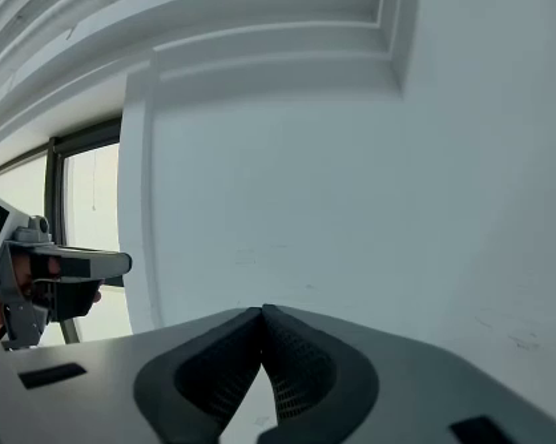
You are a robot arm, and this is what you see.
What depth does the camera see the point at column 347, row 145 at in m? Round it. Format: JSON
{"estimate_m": 0.60}
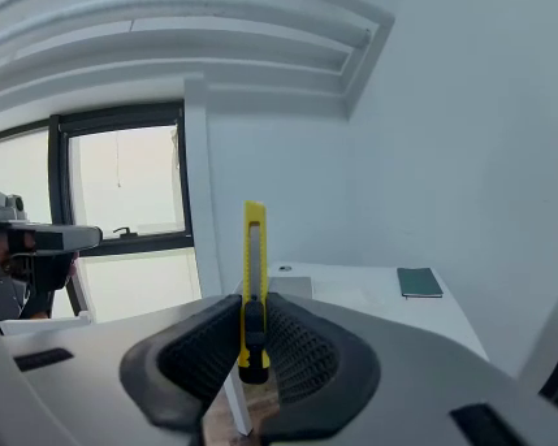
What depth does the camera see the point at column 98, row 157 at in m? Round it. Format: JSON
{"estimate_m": 0.89}
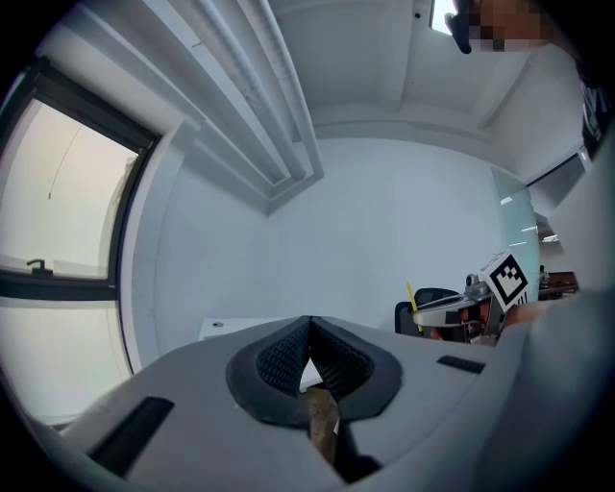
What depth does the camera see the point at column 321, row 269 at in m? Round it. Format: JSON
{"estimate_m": 1.17}
